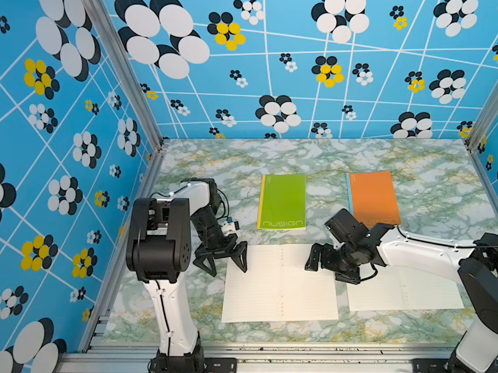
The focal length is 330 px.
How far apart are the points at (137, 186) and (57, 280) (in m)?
0.43
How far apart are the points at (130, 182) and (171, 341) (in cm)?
66.1
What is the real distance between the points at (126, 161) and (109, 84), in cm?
26.0
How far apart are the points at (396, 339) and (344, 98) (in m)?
0.74
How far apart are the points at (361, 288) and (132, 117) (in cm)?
90.8
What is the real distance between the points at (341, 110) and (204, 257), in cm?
67.6
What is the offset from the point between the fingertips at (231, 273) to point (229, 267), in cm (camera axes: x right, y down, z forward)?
-0.9, -0.9, 2.2
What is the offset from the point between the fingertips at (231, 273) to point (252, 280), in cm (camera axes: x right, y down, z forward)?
5.9, 1.8, -0.5
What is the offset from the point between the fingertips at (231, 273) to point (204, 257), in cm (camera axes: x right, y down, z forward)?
-7.0, -4.6, -0.8
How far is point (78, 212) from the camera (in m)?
0.84
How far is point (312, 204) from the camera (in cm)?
105.6
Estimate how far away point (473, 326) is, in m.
0.56
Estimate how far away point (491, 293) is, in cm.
46.3
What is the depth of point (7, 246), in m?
0.63
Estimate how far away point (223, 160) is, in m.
1.17
